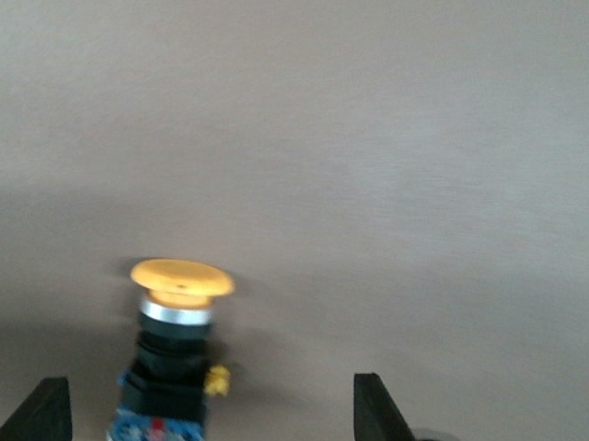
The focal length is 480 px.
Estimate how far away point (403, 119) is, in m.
0.207
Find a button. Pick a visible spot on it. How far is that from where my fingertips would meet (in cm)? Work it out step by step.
Where the fingertips would meet: pixel (212, 381), depth ≈ 16.4 cm
Button: pixel (170, 374), depth ≈ 19.3 cm
Forward = object depth - fingertip depth = 19.3 - 16.4 = 2.9 cm
Right of the fingertips ≈ -1.9 cm
Down from the fingertips ≈ 0.8 cm
Straight-line distance = √(forward² + right² + down²) = √(2.9² + (-1.9)² + 0.8²) = 3.6 cm
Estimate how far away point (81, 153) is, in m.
0.206
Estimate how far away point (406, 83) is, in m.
0.206
